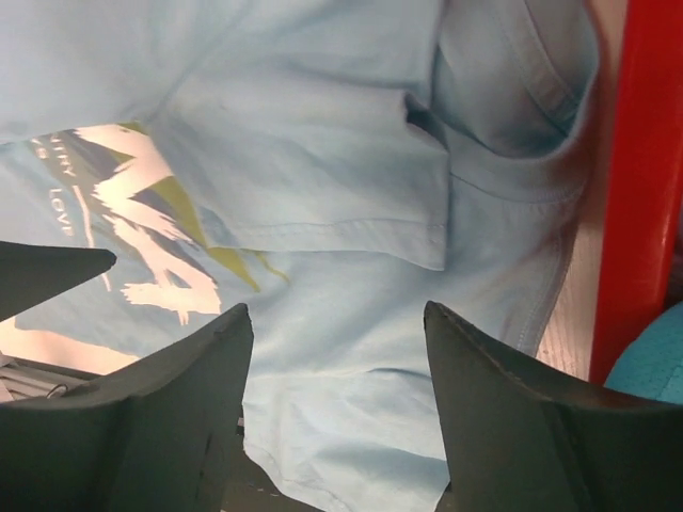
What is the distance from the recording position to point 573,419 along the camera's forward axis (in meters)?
0.054

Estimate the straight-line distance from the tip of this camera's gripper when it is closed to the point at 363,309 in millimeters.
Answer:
99

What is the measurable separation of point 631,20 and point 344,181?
14.6cm

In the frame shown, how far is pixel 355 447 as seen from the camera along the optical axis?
30.5cm

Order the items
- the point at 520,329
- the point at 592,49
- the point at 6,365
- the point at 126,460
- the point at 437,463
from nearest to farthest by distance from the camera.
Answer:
the point at 126,460, the point at 592,49, the point at 520,329, the point at 437,463, the point at 6,365

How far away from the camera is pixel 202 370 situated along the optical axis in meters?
0.094

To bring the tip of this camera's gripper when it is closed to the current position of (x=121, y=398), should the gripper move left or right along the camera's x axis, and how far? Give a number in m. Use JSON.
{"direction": "left", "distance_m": 0.034}

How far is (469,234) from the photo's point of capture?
0.195 meters

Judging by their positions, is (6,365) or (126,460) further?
(6,365)

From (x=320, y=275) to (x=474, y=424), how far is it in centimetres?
16.7

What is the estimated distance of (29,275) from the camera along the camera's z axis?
211 mm

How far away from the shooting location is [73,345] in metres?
0.504

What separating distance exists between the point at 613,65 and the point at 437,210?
8.6cm

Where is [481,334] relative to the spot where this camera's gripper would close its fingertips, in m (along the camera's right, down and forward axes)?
(0.038, 0.002, -0.040)

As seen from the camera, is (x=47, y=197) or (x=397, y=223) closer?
(x=397, y=223)

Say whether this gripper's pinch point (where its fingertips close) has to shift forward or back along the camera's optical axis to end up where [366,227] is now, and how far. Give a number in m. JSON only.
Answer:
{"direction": "forward", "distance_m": 0.073}

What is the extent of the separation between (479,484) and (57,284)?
0.233m

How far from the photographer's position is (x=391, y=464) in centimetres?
29.3

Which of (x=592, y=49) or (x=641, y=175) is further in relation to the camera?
(x=592, y=49)

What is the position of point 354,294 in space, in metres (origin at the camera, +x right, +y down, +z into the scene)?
(0.007, 0.020, 0.246)

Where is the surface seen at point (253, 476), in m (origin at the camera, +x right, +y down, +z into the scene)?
(-0.087, 0.210, 0.404)

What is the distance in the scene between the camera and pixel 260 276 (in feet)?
0.919

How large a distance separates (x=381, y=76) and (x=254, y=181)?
10.1 cm

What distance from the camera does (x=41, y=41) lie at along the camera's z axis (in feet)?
0.963

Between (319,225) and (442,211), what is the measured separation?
0.073 metres

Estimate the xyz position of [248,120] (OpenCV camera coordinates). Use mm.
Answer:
(-53, -79, 232)

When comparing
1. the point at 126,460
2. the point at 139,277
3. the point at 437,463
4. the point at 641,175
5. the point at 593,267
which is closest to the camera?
the point at 126,460
